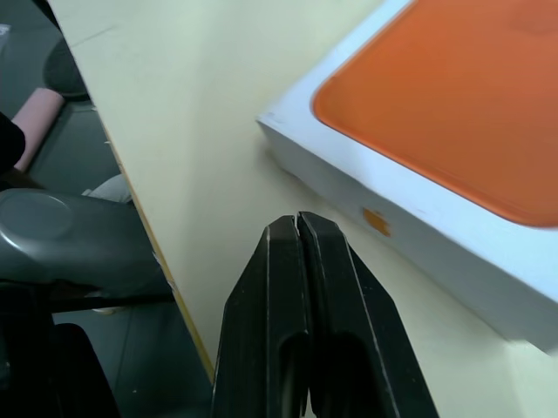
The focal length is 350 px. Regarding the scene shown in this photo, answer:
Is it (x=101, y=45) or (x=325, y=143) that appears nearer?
(x=325, y=143)

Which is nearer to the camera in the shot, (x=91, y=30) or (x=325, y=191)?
(x=325, y=191)

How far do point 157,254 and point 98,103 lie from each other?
10.9 cm

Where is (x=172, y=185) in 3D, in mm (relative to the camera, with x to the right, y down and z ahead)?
(-47, -10, 158)

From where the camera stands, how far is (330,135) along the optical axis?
0.108 m

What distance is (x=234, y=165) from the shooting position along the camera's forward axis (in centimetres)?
15.2

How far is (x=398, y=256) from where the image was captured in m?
0.116

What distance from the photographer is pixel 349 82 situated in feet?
0.407

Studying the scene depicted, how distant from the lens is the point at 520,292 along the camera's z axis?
0.261 feet

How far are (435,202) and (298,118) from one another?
0.049 metres

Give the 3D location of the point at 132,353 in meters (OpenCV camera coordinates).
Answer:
(-0.352, 0.364, 0.846)

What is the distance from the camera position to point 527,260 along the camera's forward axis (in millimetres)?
79

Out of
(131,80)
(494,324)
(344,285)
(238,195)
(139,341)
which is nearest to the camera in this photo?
(344,285)

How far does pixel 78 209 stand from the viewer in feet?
1.099

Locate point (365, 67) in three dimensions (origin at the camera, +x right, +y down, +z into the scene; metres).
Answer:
(0.034, -0.051, 0.127)

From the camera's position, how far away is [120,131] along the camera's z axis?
18.1cm

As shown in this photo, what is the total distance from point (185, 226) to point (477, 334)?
0.112 meters

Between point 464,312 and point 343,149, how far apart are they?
0.063 metres

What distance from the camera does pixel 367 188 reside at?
0.322ft

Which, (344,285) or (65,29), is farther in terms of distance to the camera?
(65,29)

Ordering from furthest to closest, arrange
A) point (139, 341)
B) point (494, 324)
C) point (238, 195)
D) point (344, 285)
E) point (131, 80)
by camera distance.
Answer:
point (139, 341) → point (131, 80) → point (238, 195) → point (494, 324) → point (344, 285)

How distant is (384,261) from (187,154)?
101mm

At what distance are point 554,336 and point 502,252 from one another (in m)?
0.024
